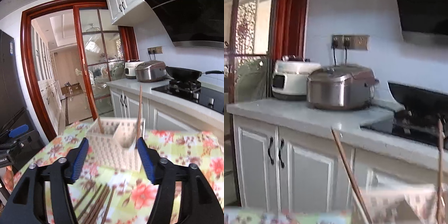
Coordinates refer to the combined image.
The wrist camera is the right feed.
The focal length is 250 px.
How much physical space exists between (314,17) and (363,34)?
15.61 inches

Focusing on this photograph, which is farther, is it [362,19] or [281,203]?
[362,19]

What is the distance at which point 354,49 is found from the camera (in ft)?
4.669

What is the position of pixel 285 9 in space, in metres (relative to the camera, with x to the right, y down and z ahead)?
(-0.332, -0.712, 1.563)

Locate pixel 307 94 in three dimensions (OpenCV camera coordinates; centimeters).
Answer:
(-13.2, -8.6, 116.8)

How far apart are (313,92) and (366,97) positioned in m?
0.255

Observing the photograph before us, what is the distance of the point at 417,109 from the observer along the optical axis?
885 millimetres

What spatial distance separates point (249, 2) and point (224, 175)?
111.6cm

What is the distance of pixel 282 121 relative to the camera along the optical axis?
0.984 meters

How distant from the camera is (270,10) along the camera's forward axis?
154.1 cm

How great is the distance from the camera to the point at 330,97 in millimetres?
1100

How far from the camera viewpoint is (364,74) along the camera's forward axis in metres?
1.157

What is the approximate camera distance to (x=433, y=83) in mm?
1174

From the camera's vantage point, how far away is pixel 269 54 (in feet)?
5.239

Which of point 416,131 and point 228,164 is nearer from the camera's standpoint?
point 416,131

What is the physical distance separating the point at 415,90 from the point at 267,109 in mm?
679

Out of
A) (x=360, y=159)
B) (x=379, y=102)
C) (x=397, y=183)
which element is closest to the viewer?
(x=397, y=183)
